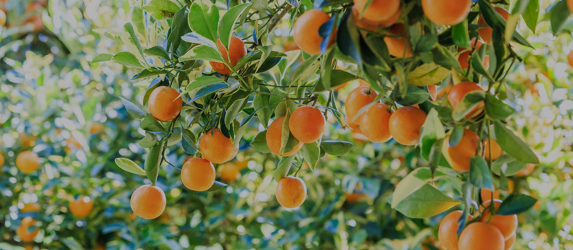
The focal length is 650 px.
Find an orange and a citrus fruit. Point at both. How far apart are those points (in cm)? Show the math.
Orange: at (375, 23), depth ≈ 82.5 cm
Citrus fruit: at (407, 125), depth ≈ 92.5 cm
Gap in the image plane ≈ 14.2 cm
Depth gap = 92.5 - 82.5 = 10.0 cm
Straight-line distance = √(gap in the image plane² + depth gap²) = √(14.2² + 10.0²) = 17.4 cm
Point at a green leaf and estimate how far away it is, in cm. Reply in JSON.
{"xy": [425, 203], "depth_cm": 99.8}
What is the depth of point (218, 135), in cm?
115.6
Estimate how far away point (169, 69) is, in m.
1.153
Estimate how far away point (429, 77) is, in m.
0.909
